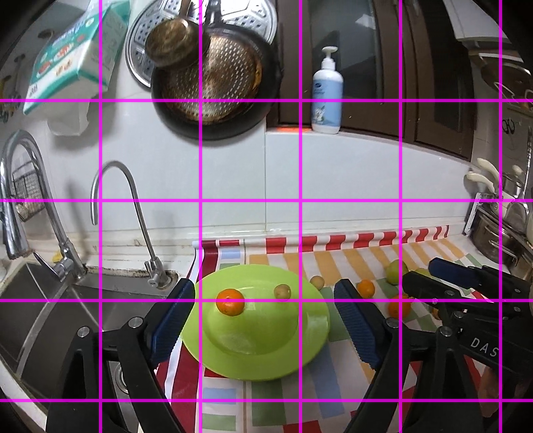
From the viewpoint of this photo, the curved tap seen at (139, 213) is thirty centimetres away.
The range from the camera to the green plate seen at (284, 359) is twenty-one centimetres.
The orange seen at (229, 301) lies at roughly twenty-seven centimetres from the camera.
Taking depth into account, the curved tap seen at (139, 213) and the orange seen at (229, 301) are twenty-one centimetres apart.
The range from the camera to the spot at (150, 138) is thirty-three centimetres.
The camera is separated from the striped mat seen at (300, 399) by seventeen centimetres.
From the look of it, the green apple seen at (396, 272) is thirty-two centimetres from the camera.
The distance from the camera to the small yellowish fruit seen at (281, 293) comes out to thirty centimetres.
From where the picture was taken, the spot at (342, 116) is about forty-one centimetres away.
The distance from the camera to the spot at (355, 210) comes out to forty-four centimetres.
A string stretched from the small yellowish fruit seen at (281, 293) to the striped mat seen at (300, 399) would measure seventeen centimetres.
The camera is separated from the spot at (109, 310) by twenty-nine centimetres.
